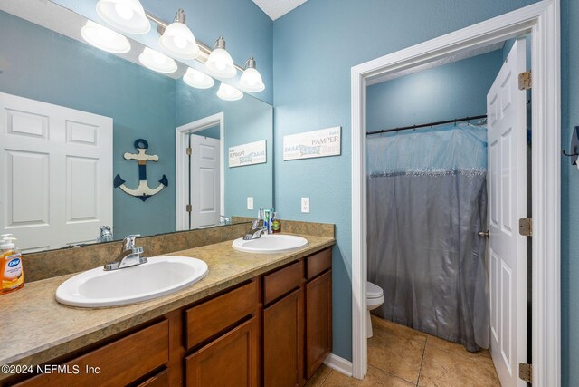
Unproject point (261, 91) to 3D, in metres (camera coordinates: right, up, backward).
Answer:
(-0.22, 0.81, -1.90)

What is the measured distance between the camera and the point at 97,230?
109 centimetres

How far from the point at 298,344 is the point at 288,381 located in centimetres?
17

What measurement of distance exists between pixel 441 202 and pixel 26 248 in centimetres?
259

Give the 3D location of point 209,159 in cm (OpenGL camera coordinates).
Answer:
(-56, 24, -167)

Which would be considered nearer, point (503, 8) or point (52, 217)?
point (52, 217)

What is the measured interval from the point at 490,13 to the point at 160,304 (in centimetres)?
190

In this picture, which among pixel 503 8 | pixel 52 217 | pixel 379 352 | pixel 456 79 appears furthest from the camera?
pixel 456 79

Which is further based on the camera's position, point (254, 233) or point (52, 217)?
point (254, 233)

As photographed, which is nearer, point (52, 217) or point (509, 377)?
point (52, 217)

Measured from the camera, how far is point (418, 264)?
2.16 metres

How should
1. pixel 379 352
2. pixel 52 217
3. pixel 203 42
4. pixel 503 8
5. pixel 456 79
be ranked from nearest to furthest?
pixel 52 217 < pixel 503 8 < pixel 203 42 < pixel 379 352 < pixel 456 79

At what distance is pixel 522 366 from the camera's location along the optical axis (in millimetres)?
1182

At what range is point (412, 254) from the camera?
2191 millimetres

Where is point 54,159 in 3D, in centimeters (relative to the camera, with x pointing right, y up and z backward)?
(-96, 14, -97)

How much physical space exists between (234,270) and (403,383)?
1.40m

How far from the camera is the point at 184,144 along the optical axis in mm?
1435

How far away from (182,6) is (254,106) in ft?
2.42

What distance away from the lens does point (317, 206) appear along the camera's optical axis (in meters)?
1.76

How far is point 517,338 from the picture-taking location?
1.21m

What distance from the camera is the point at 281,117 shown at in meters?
1.97

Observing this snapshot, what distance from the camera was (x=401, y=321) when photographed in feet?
7.27

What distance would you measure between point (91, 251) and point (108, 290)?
0.73ft
